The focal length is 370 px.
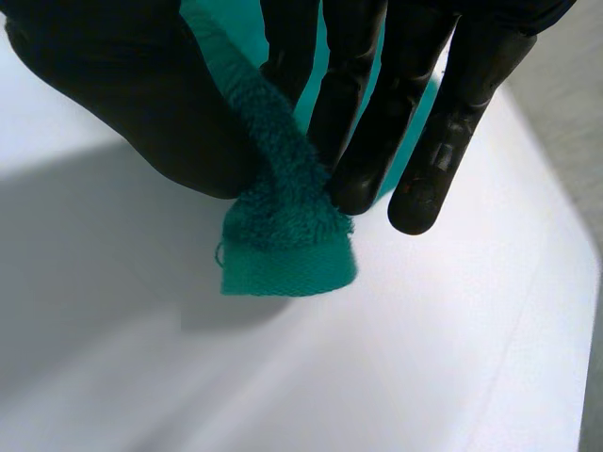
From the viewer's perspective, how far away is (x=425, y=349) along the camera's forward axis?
24.4cm

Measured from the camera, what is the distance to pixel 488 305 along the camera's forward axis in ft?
1.034

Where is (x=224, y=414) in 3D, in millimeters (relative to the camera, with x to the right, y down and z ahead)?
(-31, 80, 154)

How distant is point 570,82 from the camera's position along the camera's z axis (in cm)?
52.6

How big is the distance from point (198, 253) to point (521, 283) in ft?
1.114

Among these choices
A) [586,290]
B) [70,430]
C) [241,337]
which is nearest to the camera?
[70,430]

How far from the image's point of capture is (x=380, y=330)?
0.733 ft

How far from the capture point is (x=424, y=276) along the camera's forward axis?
0.270 metres

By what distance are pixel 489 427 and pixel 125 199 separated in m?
0.282

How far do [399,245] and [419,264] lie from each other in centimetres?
2.3

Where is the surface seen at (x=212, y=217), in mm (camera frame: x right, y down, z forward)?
(-41, -3, 179)

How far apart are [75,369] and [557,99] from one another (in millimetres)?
662

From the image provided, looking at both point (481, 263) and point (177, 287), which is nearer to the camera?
point (177, 287)

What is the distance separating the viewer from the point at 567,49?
51.4 centimetres

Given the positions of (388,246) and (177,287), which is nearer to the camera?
(177,287)

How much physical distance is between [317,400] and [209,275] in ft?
0.267

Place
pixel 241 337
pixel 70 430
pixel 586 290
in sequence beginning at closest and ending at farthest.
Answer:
pixel 70 430, pixel 241 337, pixel 586 290

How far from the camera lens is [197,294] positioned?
6.40 inches

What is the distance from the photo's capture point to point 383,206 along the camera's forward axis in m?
0.268

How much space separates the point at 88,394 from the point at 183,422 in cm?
3.7

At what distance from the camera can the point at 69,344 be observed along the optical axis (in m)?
0.129

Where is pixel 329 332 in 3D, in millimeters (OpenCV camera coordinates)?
(17, 59, 199)

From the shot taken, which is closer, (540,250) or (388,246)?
(388,246)
